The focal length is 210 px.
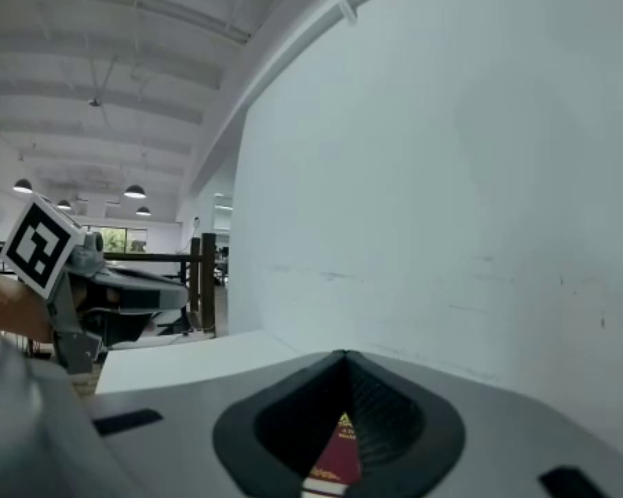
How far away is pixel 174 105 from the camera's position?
10.882 ft

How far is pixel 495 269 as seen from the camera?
259 millimetres

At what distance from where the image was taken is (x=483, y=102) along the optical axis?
26.6 centimetres

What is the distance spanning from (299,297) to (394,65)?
757 mm

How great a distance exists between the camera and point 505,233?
249 millimetres

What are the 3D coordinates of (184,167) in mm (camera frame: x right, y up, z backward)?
(-3351, 2074, -4930)

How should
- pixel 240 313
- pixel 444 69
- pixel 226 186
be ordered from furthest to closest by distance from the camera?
pixel 226 186, pixel 240 313, pixel 444 69

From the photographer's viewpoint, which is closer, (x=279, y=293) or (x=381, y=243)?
(x=381, y=243)

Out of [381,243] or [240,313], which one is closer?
[381,243]

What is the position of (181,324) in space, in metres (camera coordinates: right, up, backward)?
(-1.936, -1.092, -2.793)

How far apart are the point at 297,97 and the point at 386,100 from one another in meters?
0.545

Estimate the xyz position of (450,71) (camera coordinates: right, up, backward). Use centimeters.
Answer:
(29.0, 40.1, -31.2)

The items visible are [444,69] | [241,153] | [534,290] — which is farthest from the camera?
[241,153]

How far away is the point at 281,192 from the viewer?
0.832 metres

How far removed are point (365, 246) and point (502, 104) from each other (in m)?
0.418

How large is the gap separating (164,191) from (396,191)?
6886mm

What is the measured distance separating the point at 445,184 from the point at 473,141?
9.9 centimetres

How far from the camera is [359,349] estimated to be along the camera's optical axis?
1.567 feet

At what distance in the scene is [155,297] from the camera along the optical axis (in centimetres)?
18.7

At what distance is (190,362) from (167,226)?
256.25 inches

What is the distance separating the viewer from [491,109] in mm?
255

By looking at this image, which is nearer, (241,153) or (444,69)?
(444,69)

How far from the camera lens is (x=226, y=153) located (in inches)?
85.46
